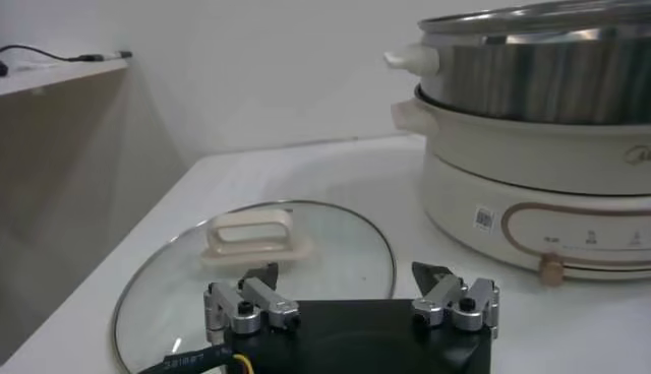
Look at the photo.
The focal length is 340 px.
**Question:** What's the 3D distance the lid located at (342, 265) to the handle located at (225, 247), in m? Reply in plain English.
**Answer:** The lid located at (342, 265) and the handle located at (225, 247) are 0.127 metres apart.

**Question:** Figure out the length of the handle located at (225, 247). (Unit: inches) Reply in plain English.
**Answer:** Taking its longest dimension, the handle located at (225, 247) measures about 3.5 inches.

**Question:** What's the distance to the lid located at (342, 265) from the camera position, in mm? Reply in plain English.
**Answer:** Relative to the camera, the lid located at (342, 265) sits at a depth of 351 millimetres.

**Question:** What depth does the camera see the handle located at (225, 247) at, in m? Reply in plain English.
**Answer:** The handle located at (225, 247) appears at a camera distance of 0.360 metres.

